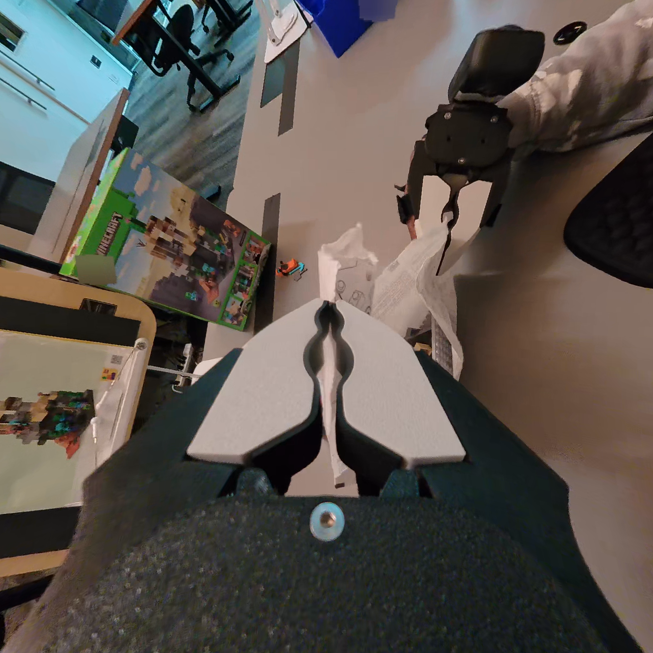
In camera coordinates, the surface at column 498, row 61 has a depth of 180 millimetres.
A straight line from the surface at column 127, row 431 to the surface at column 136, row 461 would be 432 millimetres long.
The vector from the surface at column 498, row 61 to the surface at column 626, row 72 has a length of 217 millimetres.
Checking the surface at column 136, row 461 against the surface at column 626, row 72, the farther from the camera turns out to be the surface at column 626, row 72.
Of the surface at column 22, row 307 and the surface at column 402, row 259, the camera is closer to the surface at column 402, row 259.
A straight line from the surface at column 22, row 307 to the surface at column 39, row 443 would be 170 millimetres long.
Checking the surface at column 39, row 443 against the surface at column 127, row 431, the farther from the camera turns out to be the surface at column 127, row 431.
